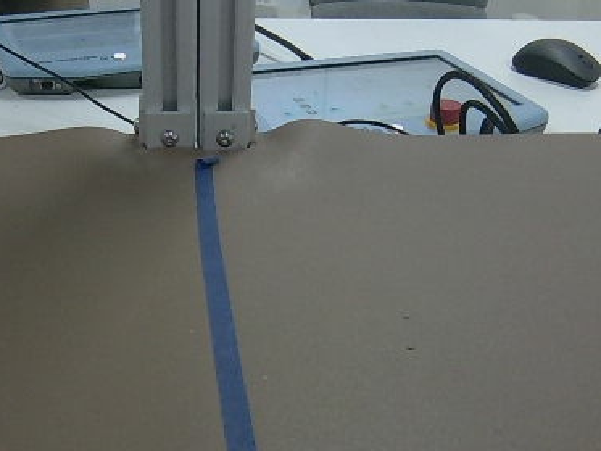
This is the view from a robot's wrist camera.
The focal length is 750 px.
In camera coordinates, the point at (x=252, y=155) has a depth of 438 mm.
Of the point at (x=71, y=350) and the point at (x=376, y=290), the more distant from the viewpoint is the point at (x=376, y=290).
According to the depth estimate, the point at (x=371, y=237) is 368 mm from the camera.
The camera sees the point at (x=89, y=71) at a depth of 750 mm.
